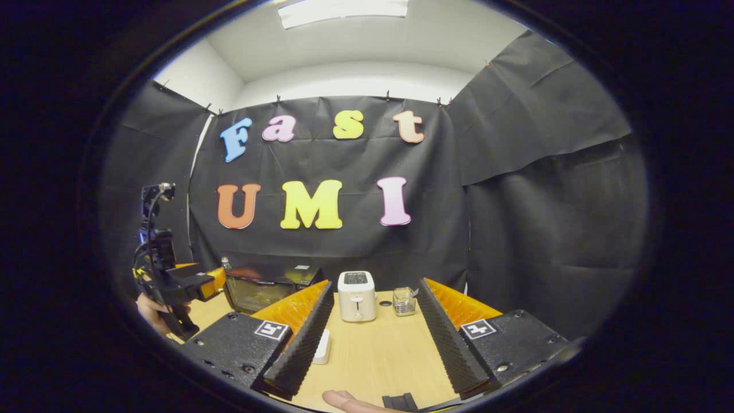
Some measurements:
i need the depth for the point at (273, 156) The camera is 99.0 centimeters from the point at (273, 156).
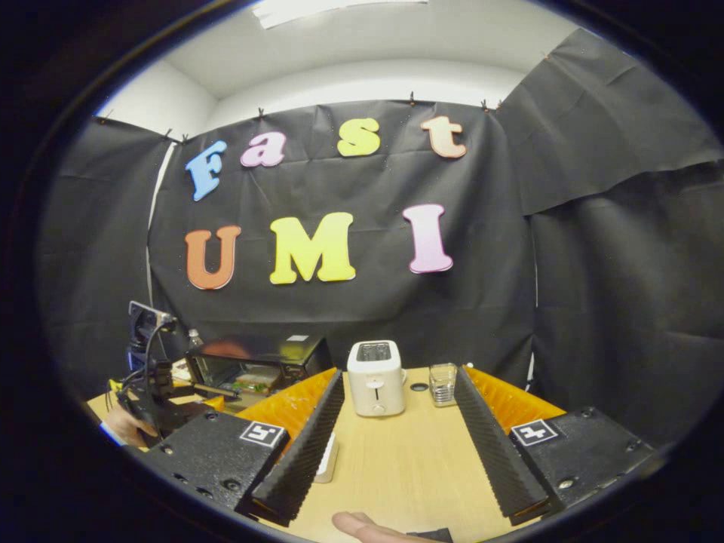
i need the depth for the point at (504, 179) The camera is 84.9 centimeters from the point at (504, 179).
